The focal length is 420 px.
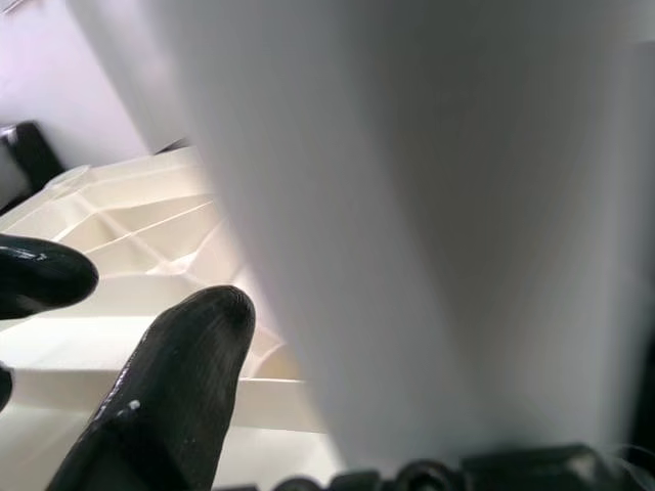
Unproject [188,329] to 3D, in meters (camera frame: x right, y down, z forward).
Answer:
(-0.024, 0.016, 0.073)

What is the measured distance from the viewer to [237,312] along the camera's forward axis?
0.086m

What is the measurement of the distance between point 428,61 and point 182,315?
6.8 cm

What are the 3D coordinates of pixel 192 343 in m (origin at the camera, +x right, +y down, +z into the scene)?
(-0.023, 0.018, 0.071)

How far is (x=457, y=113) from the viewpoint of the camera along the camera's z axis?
0.280 feet

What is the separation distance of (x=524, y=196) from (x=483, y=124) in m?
0.019

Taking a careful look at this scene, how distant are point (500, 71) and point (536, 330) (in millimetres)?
50

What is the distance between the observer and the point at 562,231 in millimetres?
82

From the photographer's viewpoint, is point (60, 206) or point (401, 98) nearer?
point (401, 98)

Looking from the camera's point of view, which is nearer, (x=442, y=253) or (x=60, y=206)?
(x=442, y=253)

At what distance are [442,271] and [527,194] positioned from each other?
0.020m

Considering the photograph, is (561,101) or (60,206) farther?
(60,206)

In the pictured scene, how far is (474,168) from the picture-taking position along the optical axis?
0.222ft

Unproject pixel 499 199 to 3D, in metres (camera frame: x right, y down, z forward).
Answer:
(0.029, -0.007, 0.070)

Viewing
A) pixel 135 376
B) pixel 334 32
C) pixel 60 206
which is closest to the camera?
pixel 135 376

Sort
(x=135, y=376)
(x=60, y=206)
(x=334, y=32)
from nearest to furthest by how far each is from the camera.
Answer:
(x=135, y=376)
(x=334, y=32)
(x=60, y=206)

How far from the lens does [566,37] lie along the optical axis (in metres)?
0.074

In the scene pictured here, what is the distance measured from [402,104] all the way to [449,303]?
42 mm

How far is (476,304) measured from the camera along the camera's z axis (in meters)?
0.077

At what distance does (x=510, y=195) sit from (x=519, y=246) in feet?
0.033

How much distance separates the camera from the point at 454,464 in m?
0.082

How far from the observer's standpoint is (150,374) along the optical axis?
2.48 inches

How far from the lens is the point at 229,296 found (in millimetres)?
89
